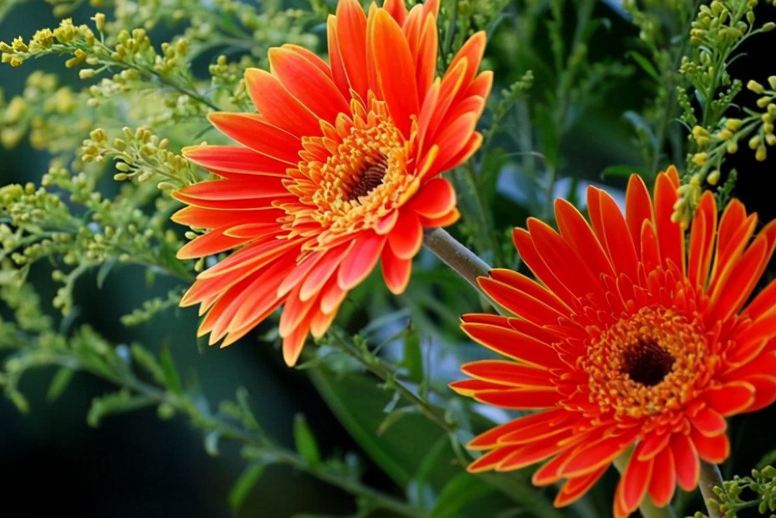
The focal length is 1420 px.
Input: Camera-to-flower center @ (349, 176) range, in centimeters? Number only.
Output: 35
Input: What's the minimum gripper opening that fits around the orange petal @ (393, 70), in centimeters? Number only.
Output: 1
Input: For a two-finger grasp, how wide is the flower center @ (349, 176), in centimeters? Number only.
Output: 4
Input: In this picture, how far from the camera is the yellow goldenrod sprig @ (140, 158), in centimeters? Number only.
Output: 34
